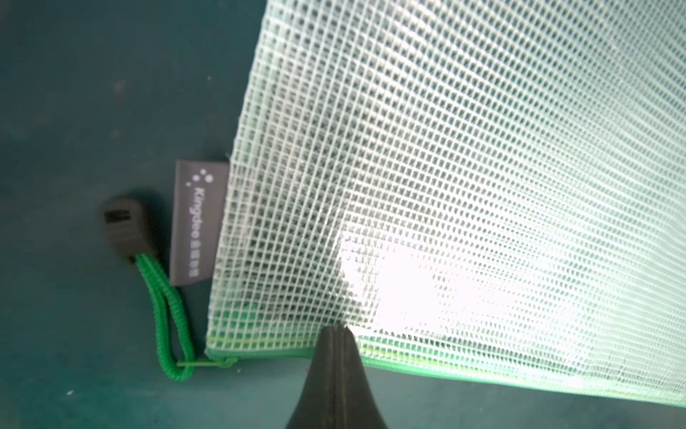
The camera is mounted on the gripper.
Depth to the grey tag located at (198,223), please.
74 millimetres

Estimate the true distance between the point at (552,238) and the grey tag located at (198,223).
141 millimetres

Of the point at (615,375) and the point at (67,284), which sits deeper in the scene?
The point at (615,375)

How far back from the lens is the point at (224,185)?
73 millimetres

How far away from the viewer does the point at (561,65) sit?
88 millimetres

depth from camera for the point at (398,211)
90 millimetres

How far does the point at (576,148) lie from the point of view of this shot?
96 millimetres

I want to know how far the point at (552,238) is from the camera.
105 millimetres

